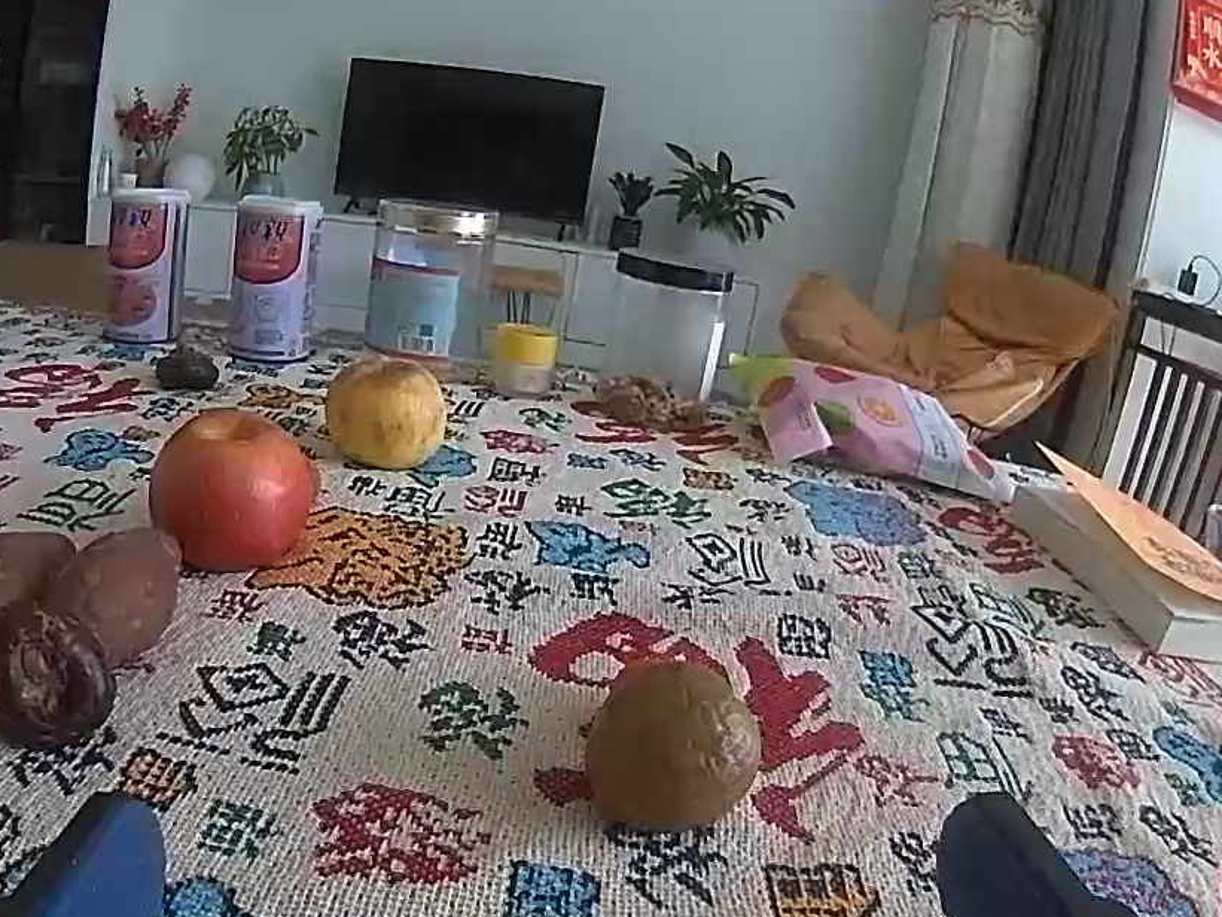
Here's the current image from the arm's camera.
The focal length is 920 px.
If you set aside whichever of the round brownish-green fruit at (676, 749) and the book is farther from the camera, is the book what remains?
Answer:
no
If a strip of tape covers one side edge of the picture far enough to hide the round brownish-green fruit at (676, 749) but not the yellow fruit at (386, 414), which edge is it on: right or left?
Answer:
right
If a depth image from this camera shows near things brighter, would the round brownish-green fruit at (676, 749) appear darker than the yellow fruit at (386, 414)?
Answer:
no
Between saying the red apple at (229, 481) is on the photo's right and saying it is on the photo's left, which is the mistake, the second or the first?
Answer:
the first
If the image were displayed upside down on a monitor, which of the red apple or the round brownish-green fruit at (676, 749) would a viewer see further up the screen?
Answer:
the round brownish-green fruit
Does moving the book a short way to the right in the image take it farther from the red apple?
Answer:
yes
